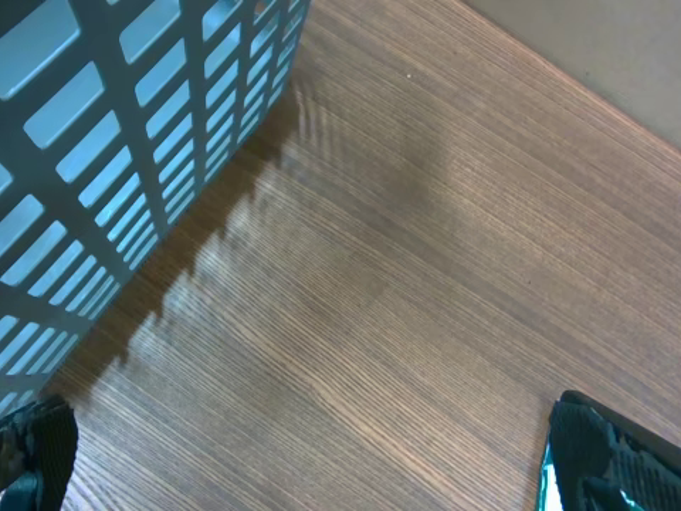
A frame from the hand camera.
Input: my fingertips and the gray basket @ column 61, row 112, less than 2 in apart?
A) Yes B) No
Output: B
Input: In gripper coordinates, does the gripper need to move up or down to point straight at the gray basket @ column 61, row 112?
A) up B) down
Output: A
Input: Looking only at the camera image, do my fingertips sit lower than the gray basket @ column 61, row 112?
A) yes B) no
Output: A
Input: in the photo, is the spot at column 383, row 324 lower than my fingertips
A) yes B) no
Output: B
